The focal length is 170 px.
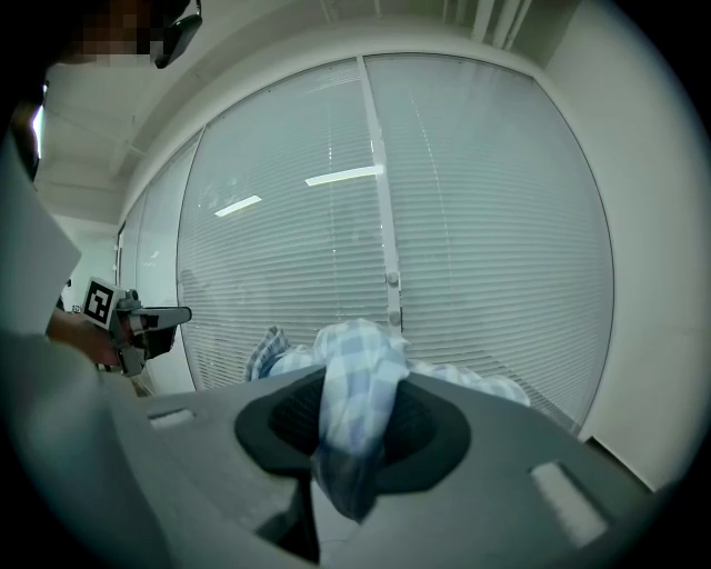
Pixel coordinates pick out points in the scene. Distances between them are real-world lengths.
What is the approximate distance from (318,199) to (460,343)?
648mm

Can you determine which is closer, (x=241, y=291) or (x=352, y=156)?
(x=352, y=156)

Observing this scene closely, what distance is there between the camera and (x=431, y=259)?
1.499ft

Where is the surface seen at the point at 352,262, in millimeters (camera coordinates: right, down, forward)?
(-11, -62, 508)

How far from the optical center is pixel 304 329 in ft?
1.772

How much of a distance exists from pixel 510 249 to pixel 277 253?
77.4cm

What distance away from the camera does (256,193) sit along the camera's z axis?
1.885ft

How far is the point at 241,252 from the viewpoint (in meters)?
0.587

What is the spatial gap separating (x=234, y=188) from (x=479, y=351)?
1137 millimetres

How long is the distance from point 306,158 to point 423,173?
1.412 ft

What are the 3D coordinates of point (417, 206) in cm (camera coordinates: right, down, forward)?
(18.3, -23.2, 46.3)

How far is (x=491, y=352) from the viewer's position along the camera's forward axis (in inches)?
16.54

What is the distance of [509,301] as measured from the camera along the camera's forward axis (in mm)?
411

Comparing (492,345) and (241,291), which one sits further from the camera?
(241,291)

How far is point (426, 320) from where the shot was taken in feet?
1.506

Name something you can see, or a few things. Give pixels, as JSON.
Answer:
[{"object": "cloth", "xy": [352, 389]}]

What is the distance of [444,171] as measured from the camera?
0.444m

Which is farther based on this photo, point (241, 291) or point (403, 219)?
point (241, 291)
